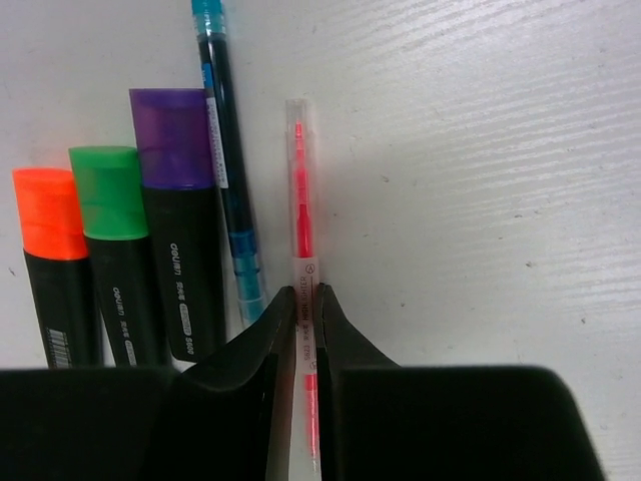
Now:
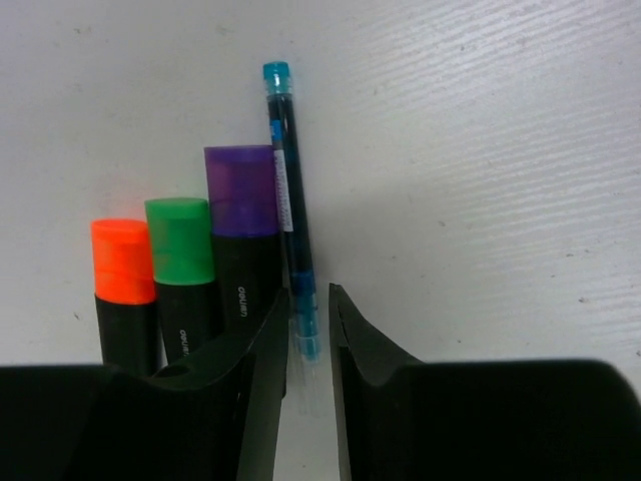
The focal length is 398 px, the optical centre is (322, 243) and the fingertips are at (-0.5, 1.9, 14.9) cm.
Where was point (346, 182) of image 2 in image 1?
[285, 132]
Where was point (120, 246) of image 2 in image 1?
[46, 197]
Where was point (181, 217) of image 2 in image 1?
[109, 167]
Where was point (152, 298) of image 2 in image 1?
[84, 253]
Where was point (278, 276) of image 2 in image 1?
[215, 233]
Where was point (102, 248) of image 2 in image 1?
[27, 199]
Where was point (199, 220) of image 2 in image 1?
[129, 171]
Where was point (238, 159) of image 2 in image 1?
[168, 104]
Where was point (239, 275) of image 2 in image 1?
[173, 230]
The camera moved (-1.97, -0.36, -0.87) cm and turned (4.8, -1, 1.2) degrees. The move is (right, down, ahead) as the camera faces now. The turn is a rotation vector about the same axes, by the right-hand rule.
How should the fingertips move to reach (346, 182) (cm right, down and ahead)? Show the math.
Same point in image 1: (285, 132)
Lens distortion: small
With the camera's turn undone = (285, 132) rotated by (-4.8, 1, -1.2) degrees = (291, 168)
Shift in x = 291 - 346 = -55 px
Pixels from centre = 291 - 322 = -31 px
Depth = (focal length * move right - pixels from centre * move ahead) / shift = (398 * (-1.97) - (-31) * (-0.87)) / (-55) = (-784.06 - 26.97) / (-55) = -811.03 / (-55) = 14.7 cm
Right of the camera = (x - centre x) * depth / focal length = (346 - 322) * 14.7 / 398 = 0.9 cm
Down from the camera = (y - centre y) * depth / focal length = (182 - 243) * 14.7 / 398 = -2.3 cm
From the fingertips = (right, down, depth) - fingertips = (0.9, -2.3, 14.7) - (-0.5, 1.9, 14.9) = (1.4, -4.2, -0.2) cm
Would closing now pinch that exact spot? no
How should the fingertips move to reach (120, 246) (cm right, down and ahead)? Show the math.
Same point in image 1: (46, 197)
Lens distortion: small
With the camera's turn undone = (46, 197) rotated by (-4.8, 1, -1.2) degrees = (57, 236)
Shift in x = 57 - 120 = -63 px
Pixels from centre = 57 - 322 = -265 px
Depth = (focal length * move right - pixels from centre * move ahead) / shift = (398 * (-1.97) - (-265) * (-0.87)) / (-63) = (-784.06 - 230.55) / (-63) = -1014.61 / (-63) = 16.1 cm
Right of the camera = (x - centre x) * depth / focal length = (120 - 322) * 16.1 / 398 = -8.2 cm
Down from the camera = (y - centre y) * depth / focal length = (246 - 243) * 16.1 / 398 = 0.1 cm
From the fingertips = (right, down, depth) - fingertips = (-8.2, 0.1, 16.1) - (-0.5, 1.9, 14.9) = (-7.7, -1.8, 1.2) cm
Would closing now pinch that exact spot? no
